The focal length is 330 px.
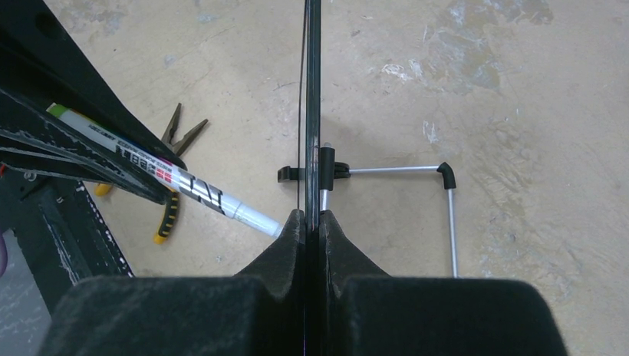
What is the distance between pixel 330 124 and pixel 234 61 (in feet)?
0.471

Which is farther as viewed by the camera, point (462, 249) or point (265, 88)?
point (265, 88)

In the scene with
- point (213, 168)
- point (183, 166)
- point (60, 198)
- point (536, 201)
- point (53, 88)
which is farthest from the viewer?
point (60, 198)

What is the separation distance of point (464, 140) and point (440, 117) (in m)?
0.033

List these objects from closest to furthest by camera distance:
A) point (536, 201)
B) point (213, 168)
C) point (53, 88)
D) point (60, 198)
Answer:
1. point (53, 88)
2. point (536, 201)
3. point (213, 168)
4. point (60, 198)

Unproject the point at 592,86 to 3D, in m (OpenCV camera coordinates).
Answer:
(0.262, -0.086, 0.309)

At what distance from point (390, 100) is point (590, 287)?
0.810ft

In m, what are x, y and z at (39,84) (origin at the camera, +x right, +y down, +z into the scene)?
(-0.108, -0.037, 0.130)

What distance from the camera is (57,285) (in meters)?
0.392

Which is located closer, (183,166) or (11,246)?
(183,166)

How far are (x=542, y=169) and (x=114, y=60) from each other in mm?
513

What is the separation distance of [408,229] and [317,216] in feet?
0.723

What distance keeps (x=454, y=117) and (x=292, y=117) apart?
16.8 centimetres

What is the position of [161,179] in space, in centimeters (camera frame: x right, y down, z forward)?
(-7.1, 0.1, 15.5)

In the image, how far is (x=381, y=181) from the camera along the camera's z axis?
33.7cm

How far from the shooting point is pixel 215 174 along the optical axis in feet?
1.241

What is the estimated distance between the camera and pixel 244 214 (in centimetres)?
15.5

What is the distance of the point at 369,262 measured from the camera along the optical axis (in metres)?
0.087

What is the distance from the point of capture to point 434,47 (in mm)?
347

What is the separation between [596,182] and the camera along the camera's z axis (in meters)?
0.296

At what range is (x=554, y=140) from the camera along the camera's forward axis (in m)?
0.309

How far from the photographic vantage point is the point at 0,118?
0.383 feet

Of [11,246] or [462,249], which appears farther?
[11,246]
